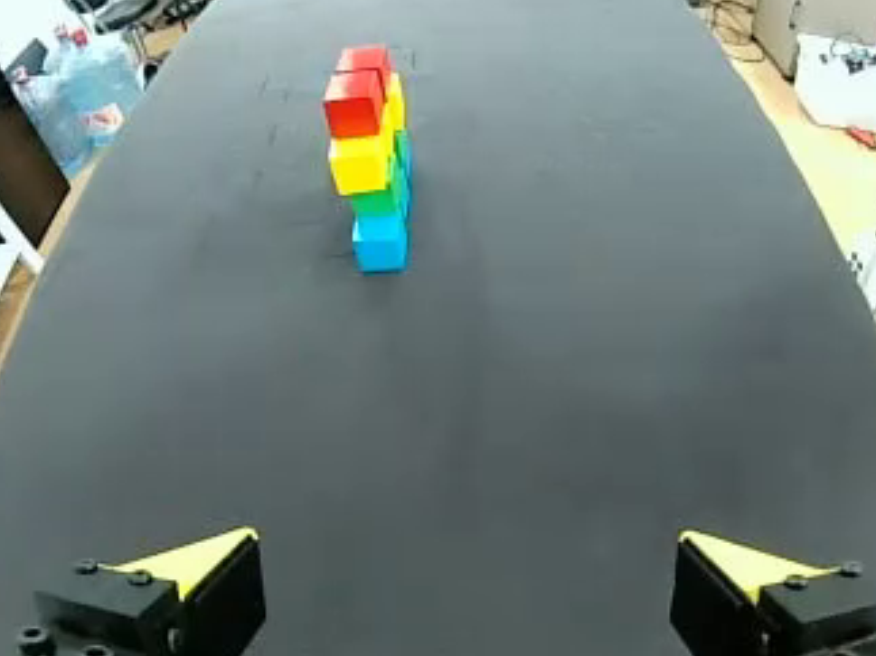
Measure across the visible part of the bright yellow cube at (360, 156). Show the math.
Actual size ~ 3.9 cm
Opposite edges: (329, 164), (392, 148)
Size in pixels = sqrt((392 - 329)**2 + (164 - 148)**2) = 65 px
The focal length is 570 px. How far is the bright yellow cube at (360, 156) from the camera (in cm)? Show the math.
Depth = focal length * actual size / size in pixels = 570 * 3.9 / 65 = 34.2 cm
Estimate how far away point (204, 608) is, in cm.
7.8
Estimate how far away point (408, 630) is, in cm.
25.5
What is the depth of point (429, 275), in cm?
38.0
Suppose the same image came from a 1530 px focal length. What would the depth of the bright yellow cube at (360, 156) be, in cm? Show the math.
Depth = focal length * actual size / size in pixels = 1530 * 3.9 / 65 = 91.8 cm
